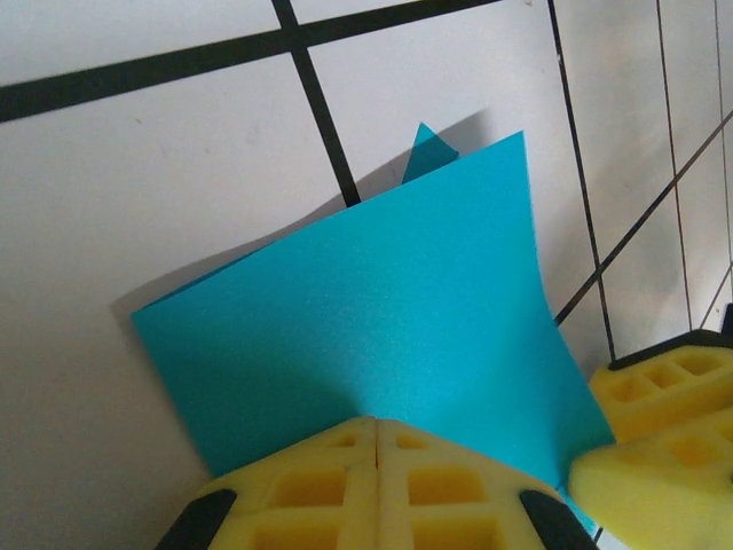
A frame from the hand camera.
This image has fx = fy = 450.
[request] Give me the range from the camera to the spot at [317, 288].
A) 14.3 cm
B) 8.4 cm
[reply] B) 8.4 cm
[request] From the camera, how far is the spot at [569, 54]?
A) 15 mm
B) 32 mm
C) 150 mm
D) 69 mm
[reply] C) 150 mm
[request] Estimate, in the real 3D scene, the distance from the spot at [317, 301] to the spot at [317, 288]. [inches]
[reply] 0.1 in.
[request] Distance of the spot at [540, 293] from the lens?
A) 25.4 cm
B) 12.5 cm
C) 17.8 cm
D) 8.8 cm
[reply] B) 12.5 cm
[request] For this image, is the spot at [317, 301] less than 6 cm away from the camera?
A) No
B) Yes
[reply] A) No
